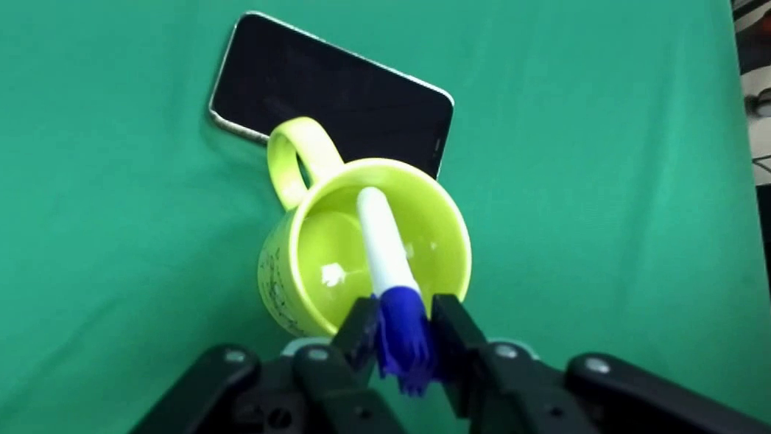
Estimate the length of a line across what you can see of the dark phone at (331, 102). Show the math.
Real size ~ 14.6 cm
Opposite edges: (222, 64), (444, 141)
Size in the image = sqrt((444 - 222)**2 + (141 - 64)**2) = 235 px
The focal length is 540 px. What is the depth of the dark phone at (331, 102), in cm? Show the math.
Depth = focal length * real size / size in the image = 540 * 14.6 / 235 = 33.5 cm
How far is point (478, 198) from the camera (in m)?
0.357
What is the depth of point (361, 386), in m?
0.105
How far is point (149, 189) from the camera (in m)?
0.304
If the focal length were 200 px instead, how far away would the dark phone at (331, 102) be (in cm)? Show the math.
Depth = focal length * real size / size in the image = 200 * 14.6 / 235 = 12.4 cm
